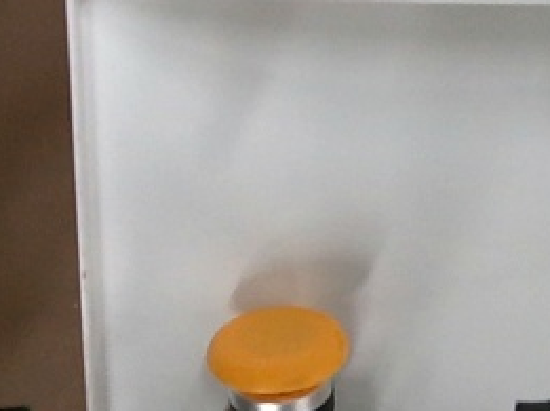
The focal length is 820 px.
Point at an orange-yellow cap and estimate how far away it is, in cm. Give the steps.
Position in the image: (275, 350)
Opposite edges: (207, 360), (349, 344)
Size in pixels = √((349 - 207)² + (360 - 344)²) = 143 px
Physical size ≈ 3.9 cm
Depth = focal length × physical size / size in pixels = 820 × 3.9 / 143 = 22.4 cm
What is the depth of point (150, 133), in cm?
22.5
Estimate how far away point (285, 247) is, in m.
0.24
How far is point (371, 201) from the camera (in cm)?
23.5
